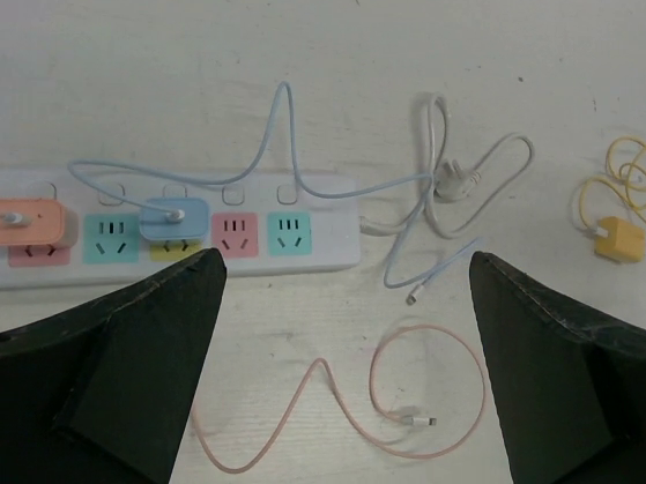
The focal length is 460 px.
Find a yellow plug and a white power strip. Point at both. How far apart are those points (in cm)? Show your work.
Yellow plug: at (618, 239), depth ~ 48.9 cm
White power strip: at (318, 232), depth ~ 36.5 cm
Difference across the image ~ 31.4 cm
Depth difference = 48.9 - 36.5 = 12.4 cm
Distance = sqrt(difference across the image**2 + depth difference**2) = sqrt(31.4**2 + 12.4**2) = 33.8 cm
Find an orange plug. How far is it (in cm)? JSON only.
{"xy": [29, 220], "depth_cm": 26.0}
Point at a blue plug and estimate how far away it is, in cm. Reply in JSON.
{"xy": [168, 224], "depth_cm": 28.7}
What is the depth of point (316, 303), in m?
0.386
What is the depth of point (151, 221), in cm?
28.4
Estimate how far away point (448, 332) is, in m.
0.426
